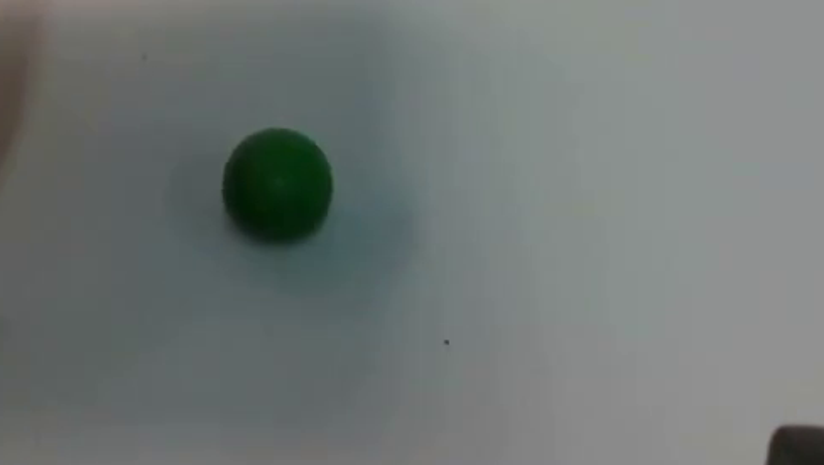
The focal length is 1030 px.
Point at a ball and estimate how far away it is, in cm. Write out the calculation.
Pixel: (279, 183)
Edges: (277, 129), (277, 244)
Apparent span = 244 - 129 = 115 px
Physical span ≈ 4.6 cm
Depth = focal length × physical span / apparent span = 1030 × 4.6 / 115 = 41.2 cm
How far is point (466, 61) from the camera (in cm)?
47.0
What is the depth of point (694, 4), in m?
0.485
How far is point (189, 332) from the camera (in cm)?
40.7
